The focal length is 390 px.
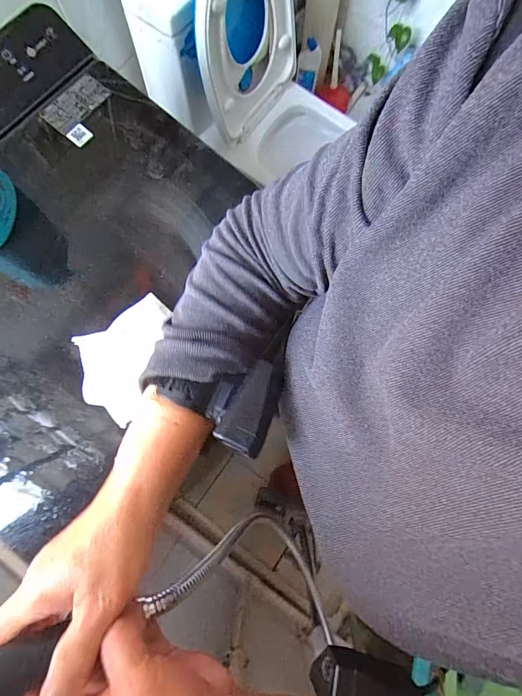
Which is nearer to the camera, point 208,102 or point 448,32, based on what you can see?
point 448,32

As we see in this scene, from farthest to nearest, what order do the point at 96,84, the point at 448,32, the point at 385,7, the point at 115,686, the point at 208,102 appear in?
the point at 385,7
the point at 208,102
the point at 96,84
the point at 115,686
the point at 448,32

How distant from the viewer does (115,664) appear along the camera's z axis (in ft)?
0.77

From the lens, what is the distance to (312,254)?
266 mm

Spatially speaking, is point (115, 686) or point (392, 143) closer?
point (392, 143)

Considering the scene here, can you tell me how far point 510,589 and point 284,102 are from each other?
1.28 meters

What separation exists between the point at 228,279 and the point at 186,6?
83.3 centimetres

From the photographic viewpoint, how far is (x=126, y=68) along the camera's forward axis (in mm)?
951

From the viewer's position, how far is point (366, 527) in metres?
0.26

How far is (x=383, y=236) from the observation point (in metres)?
0.21

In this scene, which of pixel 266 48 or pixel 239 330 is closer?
pixel 239 330

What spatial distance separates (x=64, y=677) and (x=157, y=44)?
109.3cm

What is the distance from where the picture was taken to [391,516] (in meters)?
0.24

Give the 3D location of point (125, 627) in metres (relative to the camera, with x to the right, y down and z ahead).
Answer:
(-0.083, 0.171, 0.253)

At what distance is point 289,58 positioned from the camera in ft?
3.64

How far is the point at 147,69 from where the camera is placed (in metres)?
0.96

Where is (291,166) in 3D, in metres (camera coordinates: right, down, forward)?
(0.104, -0.607, 1.282)

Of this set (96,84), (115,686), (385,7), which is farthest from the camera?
(385,7)

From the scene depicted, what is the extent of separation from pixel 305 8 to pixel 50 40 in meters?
1.28

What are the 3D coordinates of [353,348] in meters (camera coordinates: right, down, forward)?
(0.059, 0.000, 0.249)

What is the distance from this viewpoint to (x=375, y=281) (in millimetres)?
230

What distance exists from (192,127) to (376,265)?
1.05 metres

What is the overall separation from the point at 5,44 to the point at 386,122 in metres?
0.59
